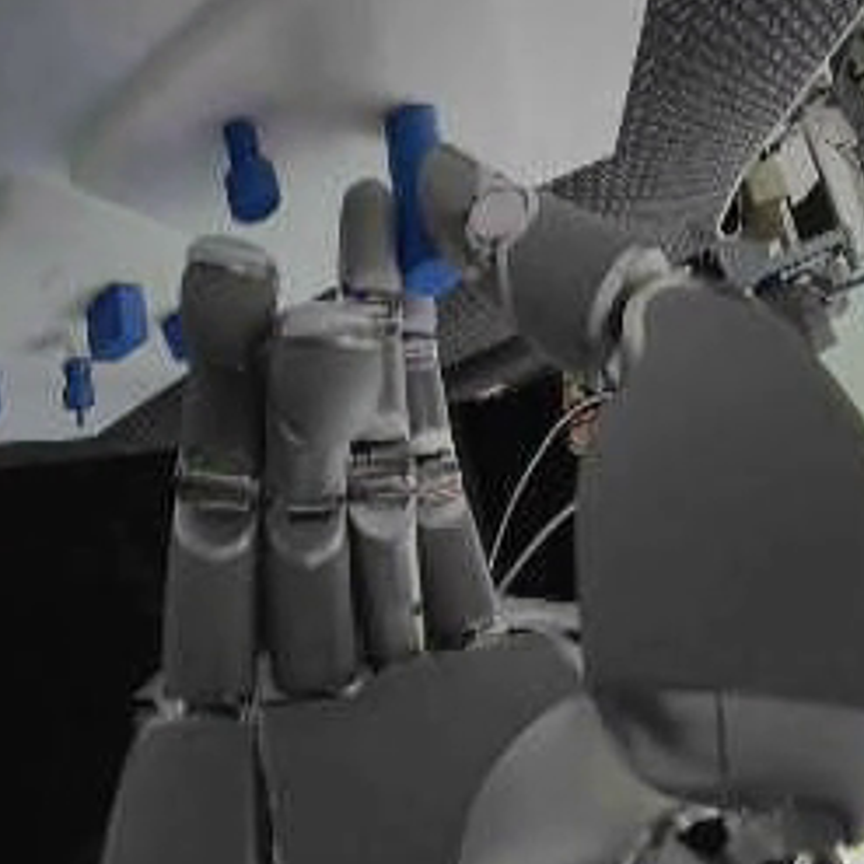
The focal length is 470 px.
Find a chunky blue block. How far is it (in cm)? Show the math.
Location: (117, 320)
Opposite edges: (118, 285), (118, 358)
Span in the image = 358 - 285 = 73 px
Real span: about 2.0 cm
Distance = focal length * real span / span in the image = 470 * 2.0 / 73 = 12.9 cm
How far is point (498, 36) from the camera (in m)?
0.12
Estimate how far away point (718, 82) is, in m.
0.20
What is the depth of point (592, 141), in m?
0.21
